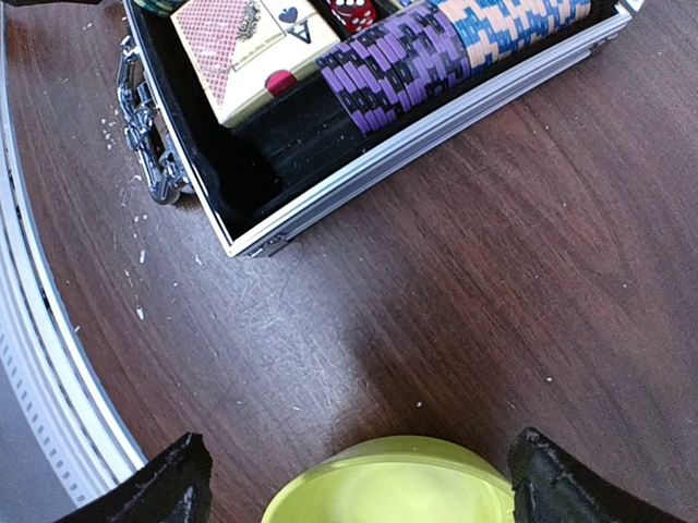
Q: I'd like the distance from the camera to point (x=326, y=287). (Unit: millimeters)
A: 166 millimeters.
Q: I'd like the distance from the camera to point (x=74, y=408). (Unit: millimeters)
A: 204 millimeters.
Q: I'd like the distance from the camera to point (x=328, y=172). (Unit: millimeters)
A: 137 millimeters.
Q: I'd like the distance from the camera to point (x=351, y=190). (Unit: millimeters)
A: 144 millimeters.
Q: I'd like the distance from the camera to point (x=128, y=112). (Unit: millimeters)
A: 185 millimeters.
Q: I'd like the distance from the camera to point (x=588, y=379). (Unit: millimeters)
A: 140 millimeters.
